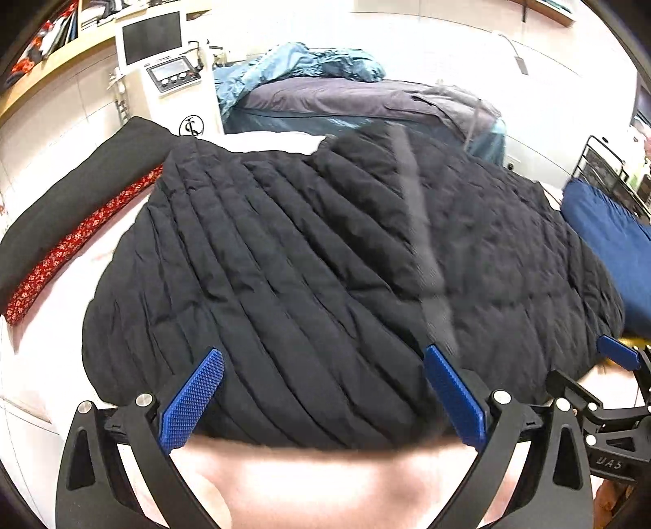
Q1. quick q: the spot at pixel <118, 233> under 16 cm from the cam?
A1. No

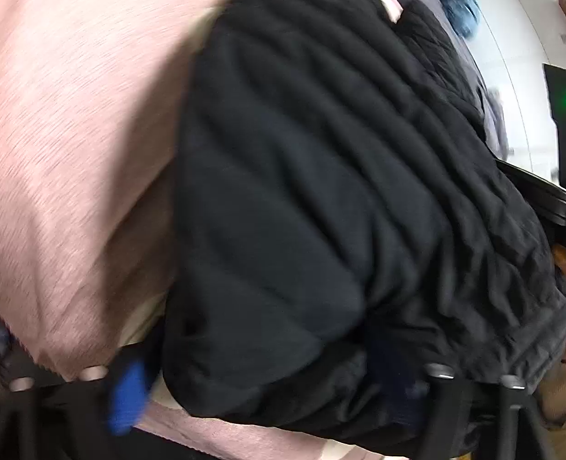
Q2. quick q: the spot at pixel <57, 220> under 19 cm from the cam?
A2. Yes

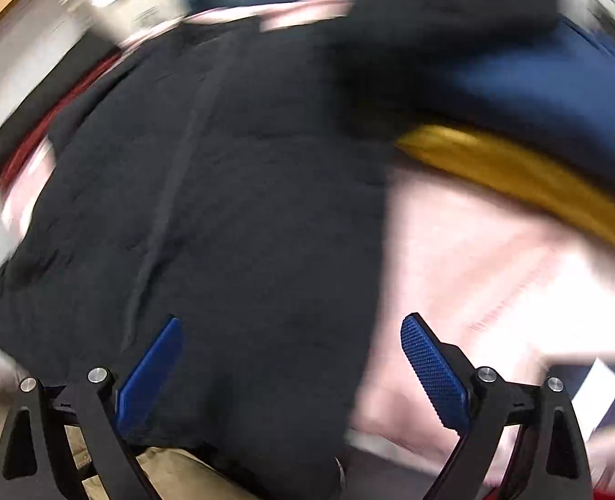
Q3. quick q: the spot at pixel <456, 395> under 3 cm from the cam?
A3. No

